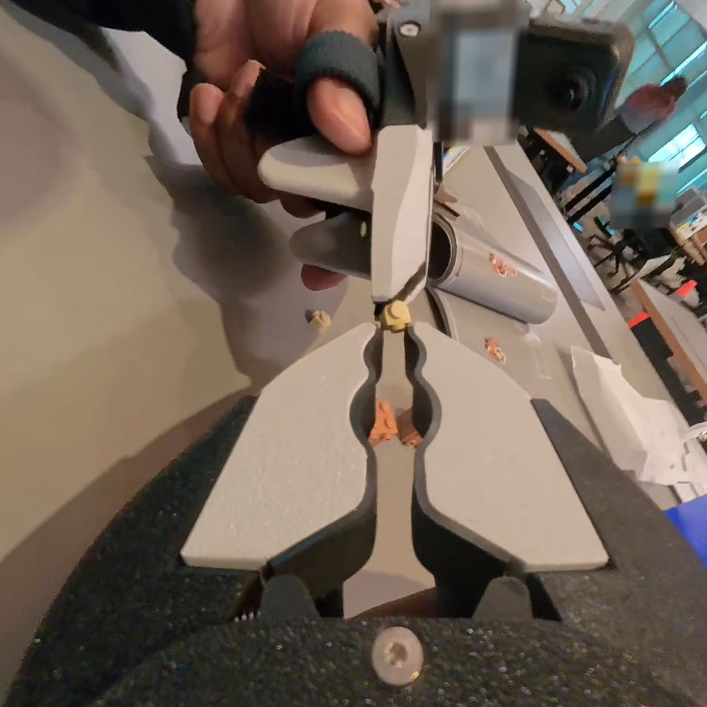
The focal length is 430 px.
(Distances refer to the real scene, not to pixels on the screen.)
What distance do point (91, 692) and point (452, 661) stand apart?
0.041 meters

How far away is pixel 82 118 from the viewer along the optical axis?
21.2cm

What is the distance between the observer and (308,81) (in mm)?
149

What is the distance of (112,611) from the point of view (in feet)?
0.197

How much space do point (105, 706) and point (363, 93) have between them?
6.31 inches

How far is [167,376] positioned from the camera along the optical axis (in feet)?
0.553

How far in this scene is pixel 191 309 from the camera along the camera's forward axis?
19.1cm

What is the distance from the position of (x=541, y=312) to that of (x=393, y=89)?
0.856 ft

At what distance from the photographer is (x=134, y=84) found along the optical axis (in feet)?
0.810

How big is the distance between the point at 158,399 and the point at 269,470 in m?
0.099

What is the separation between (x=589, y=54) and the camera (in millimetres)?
174

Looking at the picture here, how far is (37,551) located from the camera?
123 mm

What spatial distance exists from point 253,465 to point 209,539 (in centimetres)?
1.5

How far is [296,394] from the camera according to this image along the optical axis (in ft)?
0.319

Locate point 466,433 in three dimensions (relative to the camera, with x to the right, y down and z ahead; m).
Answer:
(0.023, 0.016, 0.084)

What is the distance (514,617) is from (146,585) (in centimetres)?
5.0

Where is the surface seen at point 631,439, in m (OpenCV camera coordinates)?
(0.227, 0.070, 0.326)

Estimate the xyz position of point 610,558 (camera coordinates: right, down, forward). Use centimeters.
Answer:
(3.9, 3.1, 6.1)
